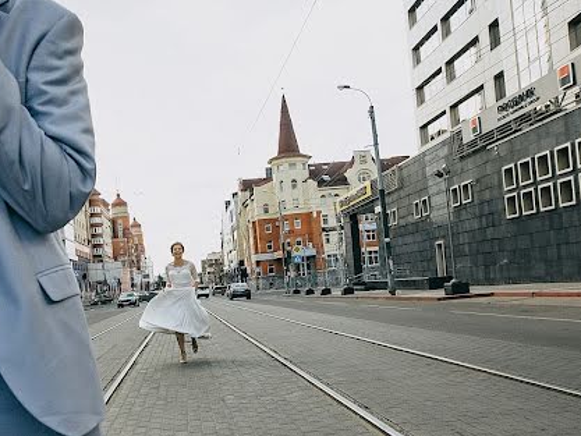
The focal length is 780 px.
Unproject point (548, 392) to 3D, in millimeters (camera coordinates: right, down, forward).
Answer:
(2273, 1577, 7415)

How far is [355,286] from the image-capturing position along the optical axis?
47.5m

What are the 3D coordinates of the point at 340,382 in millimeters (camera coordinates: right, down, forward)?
(531, 1808, 8675)

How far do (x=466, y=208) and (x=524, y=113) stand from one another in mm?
6986

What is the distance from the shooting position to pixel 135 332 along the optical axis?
2082 centimetres

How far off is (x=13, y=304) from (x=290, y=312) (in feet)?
82.9

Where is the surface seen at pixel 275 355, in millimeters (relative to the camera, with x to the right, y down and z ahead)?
(-245, 2088, 11813)

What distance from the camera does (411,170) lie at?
46247 mm

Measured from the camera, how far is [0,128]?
52.6 inches

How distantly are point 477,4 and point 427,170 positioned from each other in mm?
8572

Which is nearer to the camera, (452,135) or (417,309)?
(417,309)

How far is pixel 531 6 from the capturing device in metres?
35.0

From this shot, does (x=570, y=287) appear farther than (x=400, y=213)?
No

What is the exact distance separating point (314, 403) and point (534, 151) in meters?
26.2

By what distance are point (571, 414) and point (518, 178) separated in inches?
1092

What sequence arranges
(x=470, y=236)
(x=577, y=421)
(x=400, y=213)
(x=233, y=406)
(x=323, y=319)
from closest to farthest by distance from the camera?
1. (x=577, y=421)
2. (x=233, y=406)
3. (x=323, y=319)
4. (x=470, y=236)
5. (x=400, y=213)

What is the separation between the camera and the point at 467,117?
139 feet

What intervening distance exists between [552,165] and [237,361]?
72.2 ft

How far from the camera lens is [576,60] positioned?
30.3 metres

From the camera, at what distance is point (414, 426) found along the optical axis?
20.0ft

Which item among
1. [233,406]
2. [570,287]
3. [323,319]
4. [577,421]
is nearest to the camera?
[577,421]

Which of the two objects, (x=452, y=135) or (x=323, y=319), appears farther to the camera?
(x=452, y=135)

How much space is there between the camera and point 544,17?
33821mm
